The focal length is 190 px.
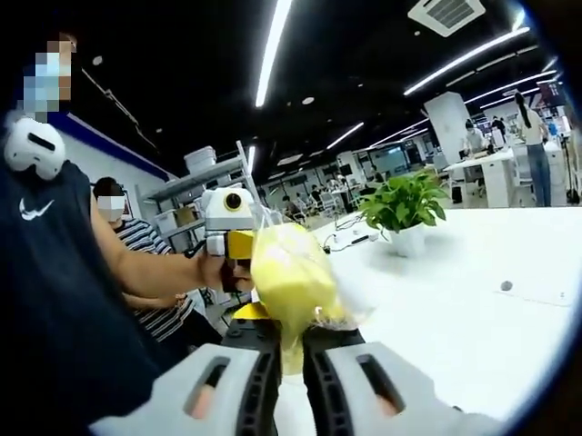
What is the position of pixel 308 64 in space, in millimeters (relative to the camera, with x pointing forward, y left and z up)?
(2095, -223, 2120)

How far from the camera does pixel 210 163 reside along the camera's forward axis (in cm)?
220.8

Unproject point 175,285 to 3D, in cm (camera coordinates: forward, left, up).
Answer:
(29.9, 22.4, -13.7)

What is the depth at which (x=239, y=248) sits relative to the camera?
171 mm

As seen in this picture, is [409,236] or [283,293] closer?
[283,293]

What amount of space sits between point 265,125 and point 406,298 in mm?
3910

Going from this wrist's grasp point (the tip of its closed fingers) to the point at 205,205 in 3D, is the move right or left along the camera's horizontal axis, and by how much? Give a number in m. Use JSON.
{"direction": "left", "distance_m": 0.146}

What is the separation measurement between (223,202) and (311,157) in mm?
5772

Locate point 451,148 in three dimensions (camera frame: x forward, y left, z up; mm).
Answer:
(3412, -4045, 1687)

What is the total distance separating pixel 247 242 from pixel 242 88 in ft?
9.450

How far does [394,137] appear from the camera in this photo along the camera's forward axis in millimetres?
4768

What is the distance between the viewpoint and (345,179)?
18.233ft

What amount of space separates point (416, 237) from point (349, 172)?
5.209 metres

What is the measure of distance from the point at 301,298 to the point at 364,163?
5969mm

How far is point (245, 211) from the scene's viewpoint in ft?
0.876

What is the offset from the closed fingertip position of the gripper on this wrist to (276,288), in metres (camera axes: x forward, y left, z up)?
(-0.039, 0.019, 0.019)

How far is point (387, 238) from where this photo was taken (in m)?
0.908

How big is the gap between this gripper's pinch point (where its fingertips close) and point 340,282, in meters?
0.623

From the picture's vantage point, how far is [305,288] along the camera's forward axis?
0.289 ft

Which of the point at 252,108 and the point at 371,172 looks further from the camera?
the point at 371,172

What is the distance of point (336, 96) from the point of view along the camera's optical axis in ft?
10.362

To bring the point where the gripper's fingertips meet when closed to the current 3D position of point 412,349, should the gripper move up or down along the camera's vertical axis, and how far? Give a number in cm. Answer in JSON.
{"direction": "down", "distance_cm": 22.6}

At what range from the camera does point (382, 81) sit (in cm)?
277.0

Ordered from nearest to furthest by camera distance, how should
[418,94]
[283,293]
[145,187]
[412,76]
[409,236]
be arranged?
[283,293] → [409,236] → [145,187] → [412,76] → [418,94]

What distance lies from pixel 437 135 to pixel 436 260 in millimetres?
5154

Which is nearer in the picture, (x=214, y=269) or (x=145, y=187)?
(x=214, y=269)

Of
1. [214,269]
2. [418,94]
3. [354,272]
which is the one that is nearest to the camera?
[214,269]
